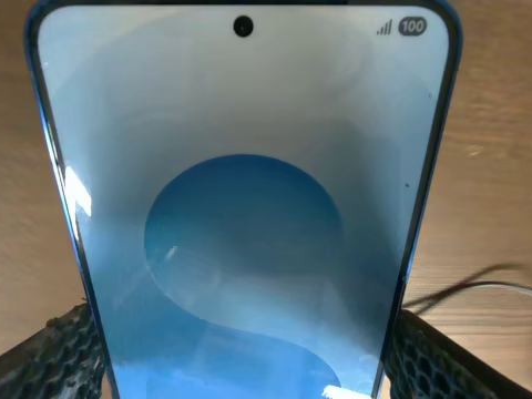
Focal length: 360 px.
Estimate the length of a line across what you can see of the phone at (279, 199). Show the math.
Real size: about 7.9 cm
Edge pixels: (62, 199), (425, 199)
Apparent size = 425 - 62 = 363 px
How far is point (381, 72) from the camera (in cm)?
6.7
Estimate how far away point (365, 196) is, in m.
0.078
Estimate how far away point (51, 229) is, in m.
0.208
